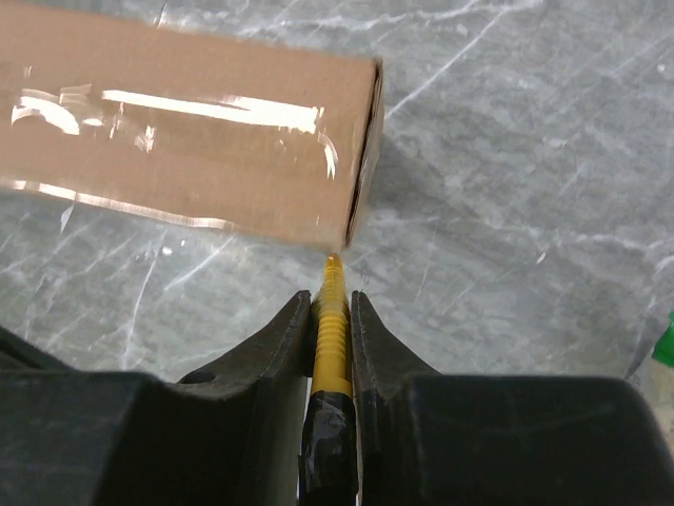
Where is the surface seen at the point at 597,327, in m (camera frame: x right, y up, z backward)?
(0.195, -0.059, -0.317)

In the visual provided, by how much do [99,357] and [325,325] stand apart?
31.4cm

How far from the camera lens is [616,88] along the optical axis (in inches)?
11.46

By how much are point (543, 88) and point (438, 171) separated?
0.308ft

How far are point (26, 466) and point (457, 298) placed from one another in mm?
312

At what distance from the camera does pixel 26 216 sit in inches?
13.18

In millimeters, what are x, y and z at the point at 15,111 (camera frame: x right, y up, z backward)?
(-112, 47, -139)

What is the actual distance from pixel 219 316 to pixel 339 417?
0.268m

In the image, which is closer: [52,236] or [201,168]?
[201,168]

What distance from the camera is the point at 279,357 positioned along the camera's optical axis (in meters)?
0.087

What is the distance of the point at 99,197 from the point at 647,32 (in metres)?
0.353

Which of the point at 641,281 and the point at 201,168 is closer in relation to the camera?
the point at 201,168

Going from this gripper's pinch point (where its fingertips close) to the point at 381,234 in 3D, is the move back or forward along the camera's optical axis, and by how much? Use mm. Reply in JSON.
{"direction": "forward", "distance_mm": 168}

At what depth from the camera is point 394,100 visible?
302 millimetres

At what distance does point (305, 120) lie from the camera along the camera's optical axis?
0.431 feet

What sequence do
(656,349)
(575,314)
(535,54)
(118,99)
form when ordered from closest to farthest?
(118,99) < (656,349) < (535,54) < (575,314)

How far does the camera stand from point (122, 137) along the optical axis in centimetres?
13.7

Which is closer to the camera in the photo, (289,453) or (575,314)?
(289,453)

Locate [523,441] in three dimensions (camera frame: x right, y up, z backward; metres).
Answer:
(0.013, -0.014, -0.030)

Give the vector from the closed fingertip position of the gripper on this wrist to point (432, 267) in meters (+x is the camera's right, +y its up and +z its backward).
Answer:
(0.072, 0.006, -0.169)

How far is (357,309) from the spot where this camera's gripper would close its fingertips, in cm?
2.7

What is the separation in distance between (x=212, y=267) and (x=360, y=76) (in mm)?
239

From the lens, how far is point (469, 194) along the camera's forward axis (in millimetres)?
309

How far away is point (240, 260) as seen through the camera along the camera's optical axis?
12.90 inches

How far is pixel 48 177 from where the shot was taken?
141mm

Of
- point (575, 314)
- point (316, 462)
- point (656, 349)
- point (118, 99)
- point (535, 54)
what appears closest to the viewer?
point (316, 462)

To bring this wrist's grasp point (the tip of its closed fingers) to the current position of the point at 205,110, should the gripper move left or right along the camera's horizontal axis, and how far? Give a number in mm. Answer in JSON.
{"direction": "left", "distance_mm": 40}
